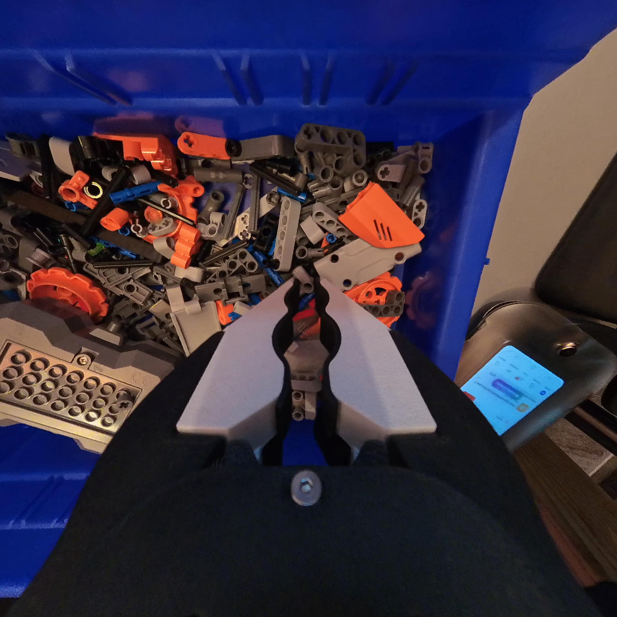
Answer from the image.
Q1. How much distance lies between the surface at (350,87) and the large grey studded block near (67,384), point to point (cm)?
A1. 18.4

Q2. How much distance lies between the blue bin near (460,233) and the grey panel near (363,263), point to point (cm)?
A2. 4.8

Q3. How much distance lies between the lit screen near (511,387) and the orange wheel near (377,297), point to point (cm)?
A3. 12.3

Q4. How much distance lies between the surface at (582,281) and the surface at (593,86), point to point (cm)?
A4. 10.5

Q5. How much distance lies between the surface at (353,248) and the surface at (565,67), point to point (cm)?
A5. 9.2

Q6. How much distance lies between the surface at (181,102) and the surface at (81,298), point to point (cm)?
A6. 12.2

